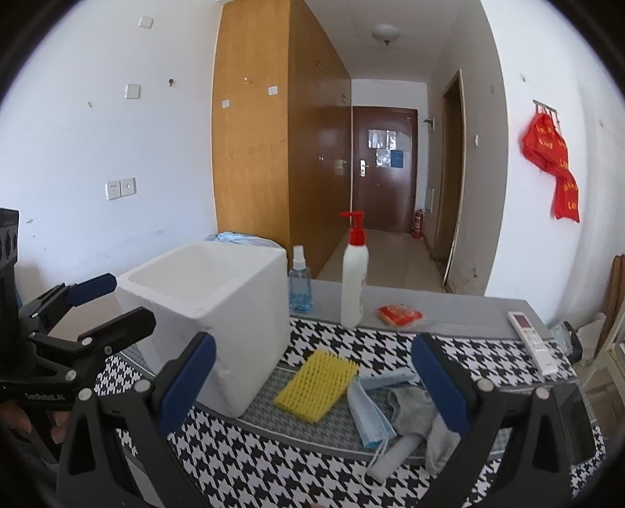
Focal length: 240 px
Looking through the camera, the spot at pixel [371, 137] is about 3.28 meters away.
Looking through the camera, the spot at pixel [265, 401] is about 0.27 meters away.
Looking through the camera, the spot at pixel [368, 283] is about 2.17 meters away.
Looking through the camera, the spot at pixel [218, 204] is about 1.60 meters away.
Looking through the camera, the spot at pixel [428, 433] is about 0.20 meters away.
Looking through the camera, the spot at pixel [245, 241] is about 1.52 meters away.
